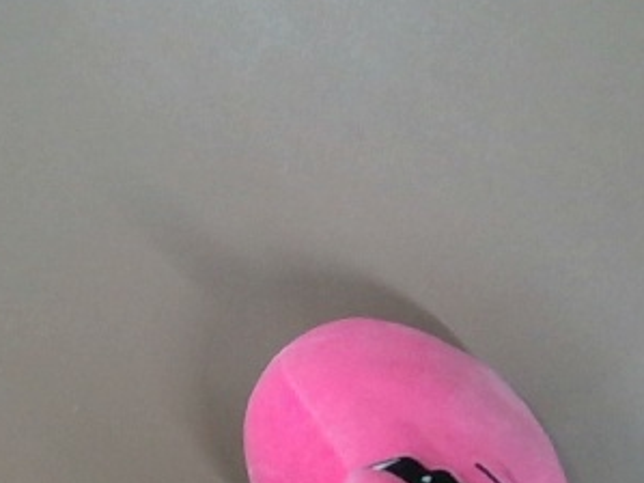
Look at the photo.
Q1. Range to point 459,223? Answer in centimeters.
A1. about 45.2 centimeters

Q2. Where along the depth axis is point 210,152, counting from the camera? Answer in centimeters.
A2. about 46.0 centimeters

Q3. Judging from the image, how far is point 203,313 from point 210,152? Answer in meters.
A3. about 0.090 meters

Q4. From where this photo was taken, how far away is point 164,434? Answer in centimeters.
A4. about 48.0 centimeters

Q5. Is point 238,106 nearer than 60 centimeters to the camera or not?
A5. yes

